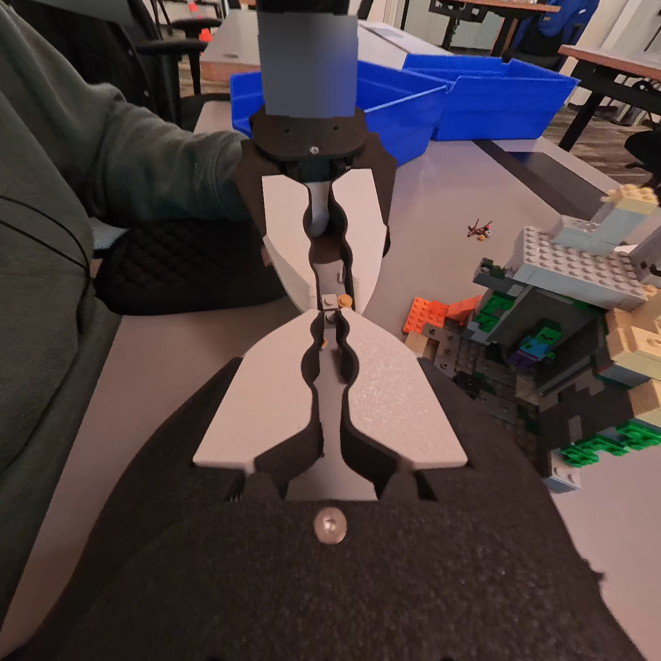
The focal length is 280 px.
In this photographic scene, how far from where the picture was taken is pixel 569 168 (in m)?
0.53

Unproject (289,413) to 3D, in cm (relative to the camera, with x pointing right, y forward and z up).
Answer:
(-1.1, 7.5, -2.3)

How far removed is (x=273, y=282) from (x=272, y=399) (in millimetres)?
195

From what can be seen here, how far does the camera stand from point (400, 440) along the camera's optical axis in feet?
0.22

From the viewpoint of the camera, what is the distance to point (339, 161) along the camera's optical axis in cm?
17.2

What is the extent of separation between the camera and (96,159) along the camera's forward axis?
262mm

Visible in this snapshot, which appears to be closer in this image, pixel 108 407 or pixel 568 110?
pixel 108 407

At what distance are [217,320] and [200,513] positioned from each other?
0.21 metres

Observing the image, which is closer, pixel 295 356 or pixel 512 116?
pixel 295 356

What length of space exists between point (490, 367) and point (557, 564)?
20.1 centimetres

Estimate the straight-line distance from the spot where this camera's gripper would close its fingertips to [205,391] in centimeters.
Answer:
7.7

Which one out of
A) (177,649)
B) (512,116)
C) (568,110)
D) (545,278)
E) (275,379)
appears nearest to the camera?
(177,649)

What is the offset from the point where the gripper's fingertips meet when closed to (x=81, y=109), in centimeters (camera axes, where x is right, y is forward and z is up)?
(-22.1, 10.2, 18.7)

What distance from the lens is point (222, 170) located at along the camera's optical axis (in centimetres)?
25.5

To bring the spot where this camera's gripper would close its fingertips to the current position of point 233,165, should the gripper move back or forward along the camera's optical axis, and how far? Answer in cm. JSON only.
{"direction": "forward", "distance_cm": 10.7}

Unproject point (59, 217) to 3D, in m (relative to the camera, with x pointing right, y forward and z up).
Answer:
(-0.200, 0.205, 0.083)

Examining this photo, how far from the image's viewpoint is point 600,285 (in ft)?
0.52

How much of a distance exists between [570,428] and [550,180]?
1.702 feet

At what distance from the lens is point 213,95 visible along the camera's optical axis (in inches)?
48.97

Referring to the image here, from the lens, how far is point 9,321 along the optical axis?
155mm

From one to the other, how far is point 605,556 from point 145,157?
0.46m

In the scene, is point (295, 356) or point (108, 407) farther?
point (108, 407)

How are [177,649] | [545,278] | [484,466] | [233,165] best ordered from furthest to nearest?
[233,165] → [545,278] → [484,466] → [177,649]

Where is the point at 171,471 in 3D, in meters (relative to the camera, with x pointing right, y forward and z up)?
(-0.035, 0.062, -0.031)

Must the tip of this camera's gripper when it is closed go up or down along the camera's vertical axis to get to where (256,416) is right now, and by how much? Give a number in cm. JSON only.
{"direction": "down", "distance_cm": 3.2}

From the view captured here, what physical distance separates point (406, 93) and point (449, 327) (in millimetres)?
477

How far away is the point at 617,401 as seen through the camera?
147 millimetres
